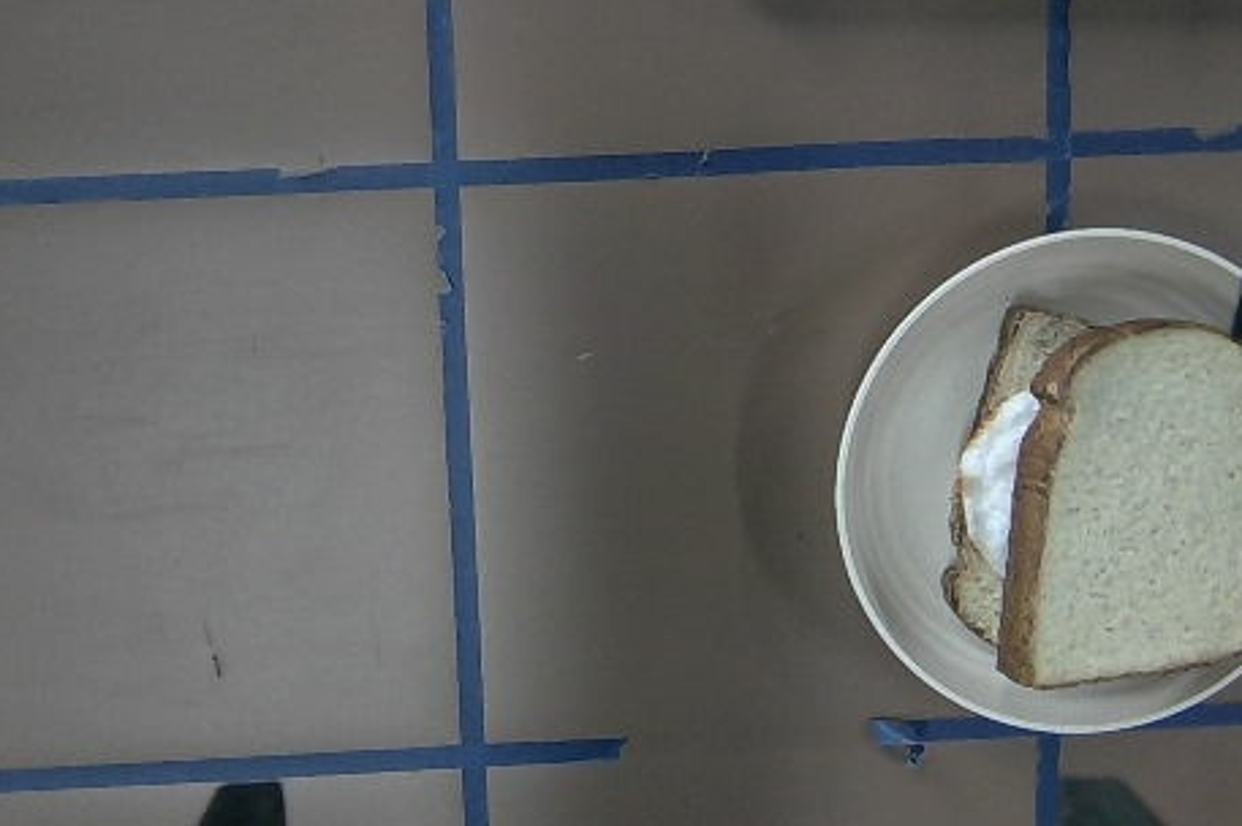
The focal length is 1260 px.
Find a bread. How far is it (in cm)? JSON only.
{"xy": [1142, 452], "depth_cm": 46.7}
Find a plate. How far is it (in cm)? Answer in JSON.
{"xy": [1107, 275], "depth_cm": 49.2}
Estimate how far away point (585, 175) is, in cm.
49.4
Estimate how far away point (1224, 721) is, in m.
0.53
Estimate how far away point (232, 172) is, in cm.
49.1
